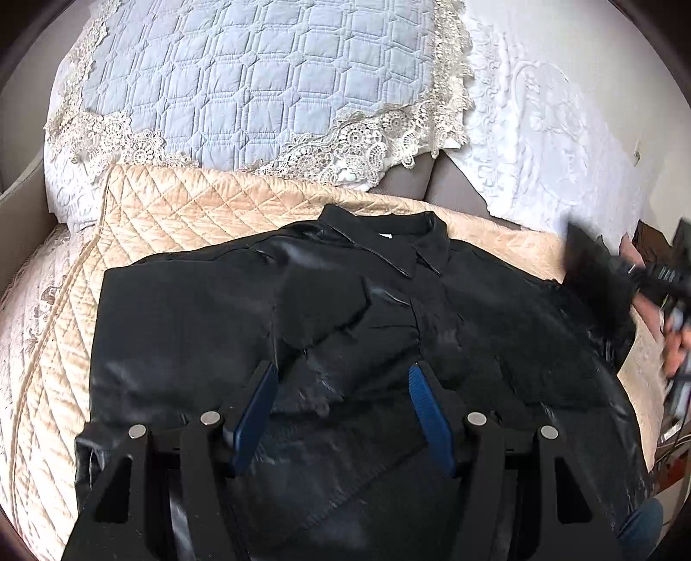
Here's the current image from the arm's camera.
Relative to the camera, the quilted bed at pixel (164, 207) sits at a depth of 26.2 centimetres.
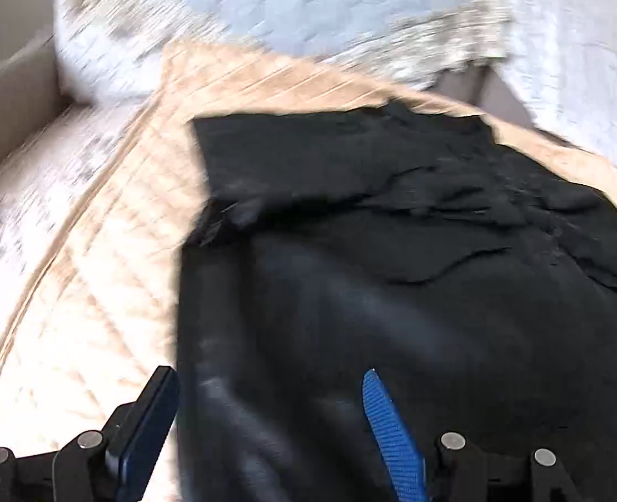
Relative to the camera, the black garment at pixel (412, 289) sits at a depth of 19.5 centimetres.
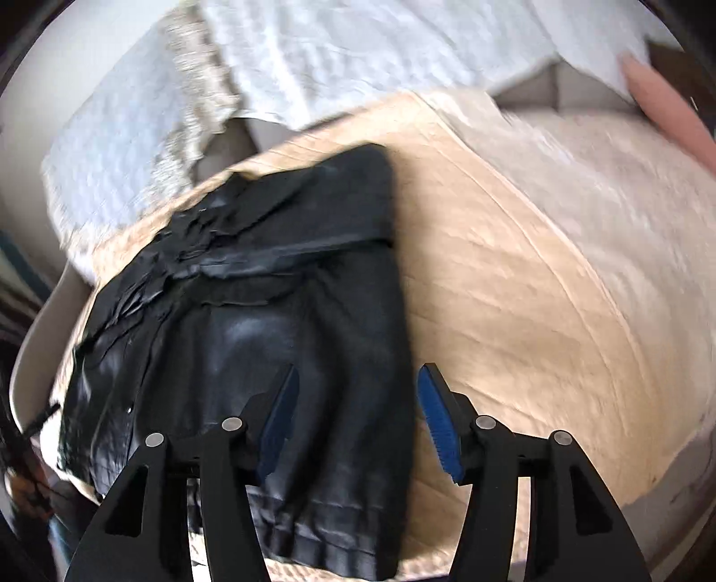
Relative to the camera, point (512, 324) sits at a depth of 17.0 centimetres.
